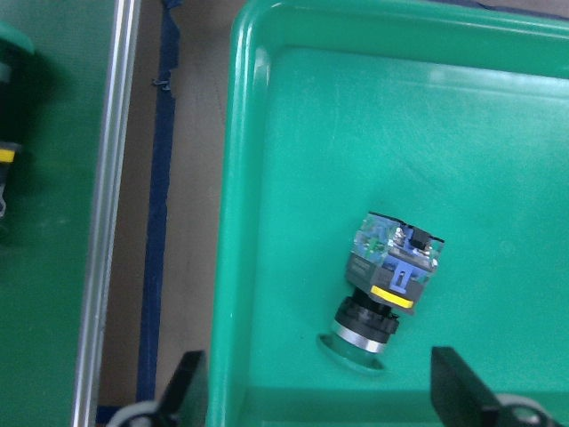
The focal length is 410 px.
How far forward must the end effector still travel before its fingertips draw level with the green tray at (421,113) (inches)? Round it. 4in ahead.
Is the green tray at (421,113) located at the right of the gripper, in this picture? Yep.
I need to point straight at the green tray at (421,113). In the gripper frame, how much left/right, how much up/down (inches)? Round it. The gripper should go 3in right and 4in up.
